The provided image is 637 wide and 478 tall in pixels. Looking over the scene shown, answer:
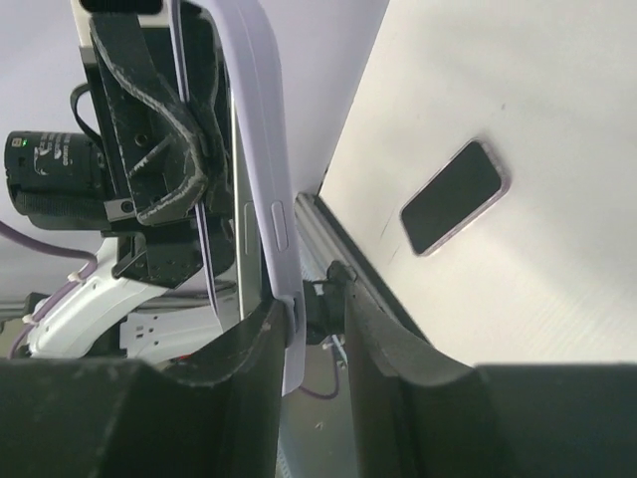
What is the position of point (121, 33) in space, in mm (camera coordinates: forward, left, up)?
(170, 88, 93)

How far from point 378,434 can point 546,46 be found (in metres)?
0.426

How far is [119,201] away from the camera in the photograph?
0.263 metres

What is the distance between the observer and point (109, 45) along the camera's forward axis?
16.5 centimetres

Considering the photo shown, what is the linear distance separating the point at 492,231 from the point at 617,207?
4.60 inches

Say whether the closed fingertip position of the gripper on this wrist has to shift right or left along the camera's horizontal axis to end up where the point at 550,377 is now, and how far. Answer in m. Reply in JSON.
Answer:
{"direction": "right", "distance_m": 0.021}

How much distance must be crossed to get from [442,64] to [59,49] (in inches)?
20.24

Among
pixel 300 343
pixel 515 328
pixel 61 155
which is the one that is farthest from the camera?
pixel 515 328

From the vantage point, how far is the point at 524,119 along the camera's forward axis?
38.4 centimetres

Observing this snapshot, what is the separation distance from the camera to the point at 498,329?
1.306 ft

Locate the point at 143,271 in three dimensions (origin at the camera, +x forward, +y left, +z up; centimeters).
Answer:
(31.4, 14.3, -2.2)

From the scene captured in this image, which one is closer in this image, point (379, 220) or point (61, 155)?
point (61, 155)

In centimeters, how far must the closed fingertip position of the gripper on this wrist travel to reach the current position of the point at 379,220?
44.6

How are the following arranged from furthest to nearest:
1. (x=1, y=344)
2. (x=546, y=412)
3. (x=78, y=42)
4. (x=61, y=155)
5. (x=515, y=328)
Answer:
(x=1, y=344) → (x=78, y=42) → (x=515, y=328) → (x=61, y=155) → (x=546, y=412)

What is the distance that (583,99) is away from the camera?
1.100 ft

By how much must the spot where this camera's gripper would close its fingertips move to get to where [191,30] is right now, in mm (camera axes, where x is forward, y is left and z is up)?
(33, 59, 118)

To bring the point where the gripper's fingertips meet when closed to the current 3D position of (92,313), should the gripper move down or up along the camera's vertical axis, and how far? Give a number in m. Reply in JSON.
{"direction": "down", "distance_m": 0.046}

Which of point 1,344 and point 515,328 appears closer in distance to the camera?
point 515,328

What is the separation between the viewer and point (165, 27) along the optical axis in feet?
0.634

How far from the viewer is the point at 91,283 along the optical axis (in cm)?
34.2

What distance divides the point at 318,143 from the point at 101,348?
0.519 m

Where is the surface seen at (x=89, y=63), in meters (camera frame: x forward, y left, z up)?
(0.187, 0.112, 0.088)

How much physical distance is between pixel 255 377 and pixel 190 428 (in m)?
0.026

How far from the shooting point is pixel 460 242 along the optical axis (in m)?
0.447

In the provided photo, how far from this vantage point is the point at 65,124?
583 mm

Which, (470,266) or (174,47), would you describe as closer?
(174,47)
